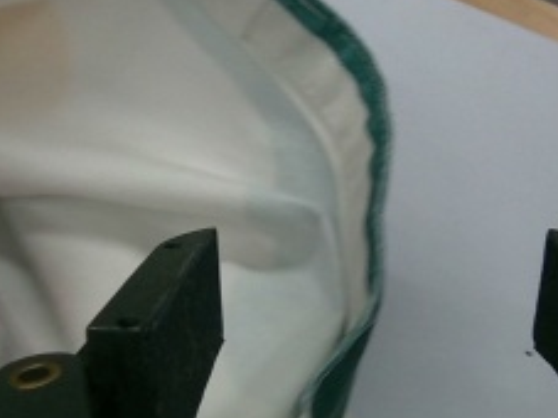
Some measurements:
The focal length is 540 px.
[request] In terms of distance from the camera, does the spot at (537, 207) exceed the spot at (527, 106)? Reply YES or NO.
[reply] NO
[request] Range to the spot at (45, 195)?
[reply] approximately 19.0 cm
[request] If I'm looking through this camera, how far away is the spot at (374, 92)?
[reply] approximately 16.4 cm
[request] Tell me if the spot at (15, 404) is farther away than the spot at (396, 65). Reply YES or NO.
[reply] NO
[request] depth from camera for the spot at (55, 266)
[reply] approximately 18.5 cm
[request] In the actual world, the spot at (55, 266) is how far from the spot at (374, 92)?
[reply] approximately 11.9 cm
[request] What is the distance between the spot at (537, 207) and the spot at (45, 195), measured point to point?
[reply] approximately 22.0 cm
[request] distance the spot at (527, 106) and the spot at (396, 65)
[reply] approximately 8.2 cm
